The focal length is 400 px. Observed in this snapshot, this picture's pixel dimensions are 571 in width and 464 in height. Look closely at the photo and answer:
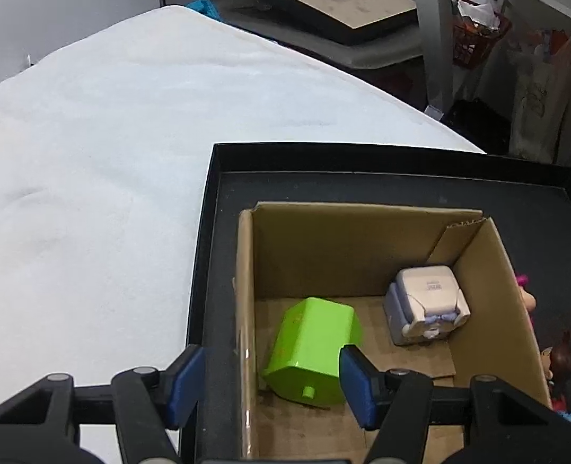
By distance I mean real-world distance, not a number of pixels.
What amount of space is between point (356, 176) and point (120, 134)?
26.8cm

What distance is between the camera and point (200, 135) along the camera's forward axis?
417 millimetres

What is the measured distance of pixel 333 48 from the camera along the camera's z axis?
61.7 cm

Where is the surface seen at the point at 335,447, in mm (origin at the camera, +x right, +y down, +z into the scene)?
(33, 137, 225)

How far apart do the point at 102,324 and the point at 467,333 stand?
0.27 metres

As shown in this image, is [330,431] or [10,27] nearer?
[330,431]

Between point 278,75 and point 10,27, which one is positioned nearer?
point 278,75

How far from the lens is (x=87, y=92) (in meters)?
0.48

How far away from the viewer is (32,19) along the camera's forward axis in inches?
44.95

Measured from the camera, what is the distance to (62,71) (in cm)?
52.7

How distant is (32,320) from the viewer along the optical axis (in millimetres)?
272

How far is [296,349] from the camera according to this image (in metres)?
0.21

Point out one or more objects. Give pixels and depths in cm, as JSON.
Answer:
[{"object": "cardboard box", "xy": [362, 245], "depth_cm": 24.8}]

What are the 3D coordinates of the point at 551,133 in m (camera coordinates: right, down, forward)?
(0.510, -0.197, 0.619)

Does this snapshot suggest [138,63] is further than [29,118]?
Yes

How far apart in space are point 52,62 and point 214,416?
2.074 feet

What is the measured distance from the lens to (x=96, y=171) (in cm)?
38.0

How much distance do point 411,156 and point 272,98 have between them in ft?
0.62
